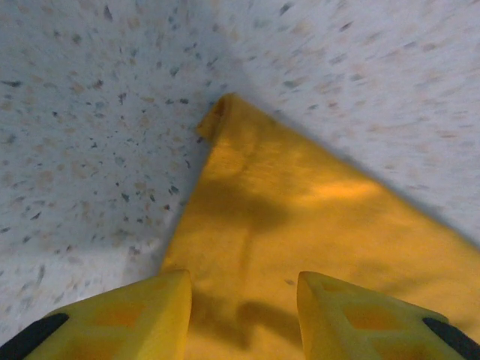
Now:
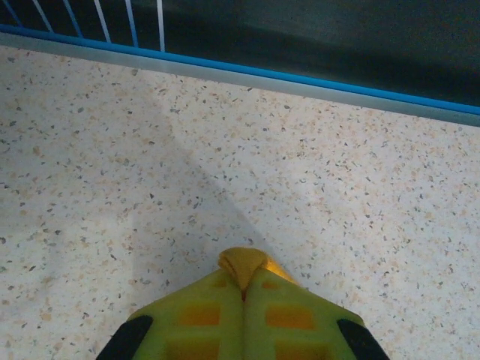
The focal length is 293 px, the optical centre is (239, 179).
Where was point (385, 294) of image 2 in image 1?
out of view
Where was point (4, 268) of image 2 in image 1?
out of view
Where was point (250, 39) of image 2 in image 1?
out of view
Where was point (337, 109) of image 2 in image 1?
out of view
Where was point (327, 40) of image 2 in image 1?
out of view
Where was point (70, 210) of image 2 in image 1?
out of view
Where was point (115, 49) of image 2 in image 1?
out of view
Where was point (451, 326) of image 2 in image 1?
out of view
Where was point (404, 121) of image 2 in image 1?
out of view
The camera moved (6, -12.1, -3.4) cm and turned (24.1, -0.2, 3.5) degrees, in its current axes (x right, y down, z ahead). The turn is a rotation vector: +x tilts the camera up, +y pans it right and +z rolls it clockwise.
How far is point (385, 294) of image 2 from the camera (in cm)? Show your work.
Match in image 1: out of view, so can't triangulate
Depth ~ 18.6 cm
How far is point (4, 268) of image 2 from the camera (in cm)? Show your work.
Match in image 1: out of view, so can't triangulate
Depth ~ 15.0 cm
